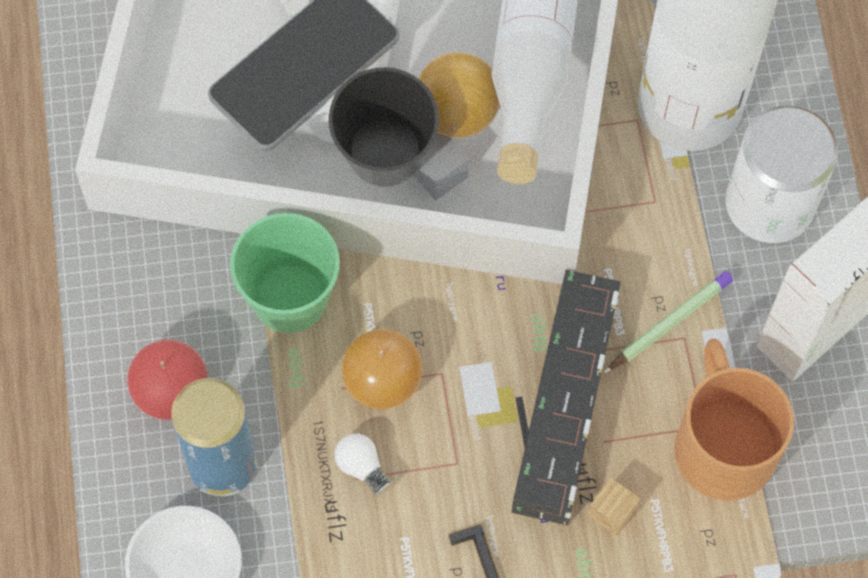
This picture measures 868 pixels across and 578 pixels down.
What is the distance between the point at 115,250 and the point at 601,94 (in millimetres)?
414

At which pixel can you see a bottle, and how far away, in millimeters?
[530,77], 1688 millimeters

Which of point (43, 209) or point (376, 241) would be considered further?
point (43, 209)

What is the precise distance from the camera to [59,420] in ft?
7.74

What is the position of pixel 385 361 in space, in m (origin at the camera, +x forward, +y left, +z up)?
(1.670, 0.037, -0.056)

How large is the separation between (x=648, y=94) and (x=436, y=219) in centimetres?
21.3

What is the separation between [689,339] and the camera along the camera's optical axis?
174.0cm

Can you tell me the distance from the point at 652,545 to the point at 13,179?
3.511 ft

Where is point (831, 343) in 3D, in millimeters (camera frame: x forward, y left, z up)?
(1728, -316, -43)

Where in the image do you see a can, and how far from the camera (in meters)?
(214,436), 1.569 meters

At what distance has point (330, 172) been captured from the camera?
1.79m

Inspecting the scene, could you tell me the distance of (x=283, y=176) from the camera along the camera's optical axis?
5.865ft

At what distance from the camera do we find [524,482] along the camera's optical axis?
1.66 m

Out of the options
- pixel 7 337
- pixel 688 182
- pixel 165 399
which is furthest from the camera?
pixel 7 337

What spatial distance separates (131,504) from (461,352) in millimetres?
286

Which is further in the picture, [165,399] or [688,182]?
[688,182]

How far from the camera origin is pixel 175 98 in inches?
71.39

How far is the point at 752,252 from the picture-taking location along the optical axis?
5.813ft

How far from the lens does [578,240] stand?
5.544 feet
